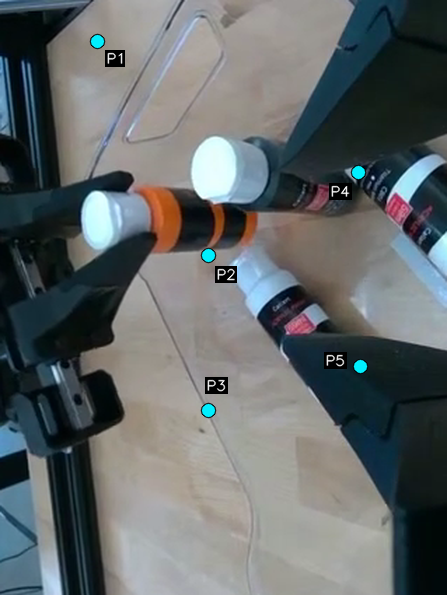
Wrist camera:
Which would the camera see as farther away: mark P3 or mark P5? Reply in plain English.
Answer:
Of mark P3 and mark P5, the more distant from the viewpoint is mark P3.
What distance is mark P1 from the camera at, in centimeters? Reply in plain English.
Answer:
The camera depth at mark P1 is 40.6 cm.
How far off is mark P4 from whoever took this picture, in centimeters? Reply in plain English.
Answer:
Mark P4 sits 21.4 cm from the camera.
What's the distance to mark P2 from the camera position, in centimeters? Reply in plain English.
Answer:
The z-distance from the camera to mark P2 is 33.9 cm.
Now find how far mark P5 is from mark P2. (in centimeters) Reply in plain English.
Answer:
A straight line from mark P2 to mark P5 would be 27.0 cm long.
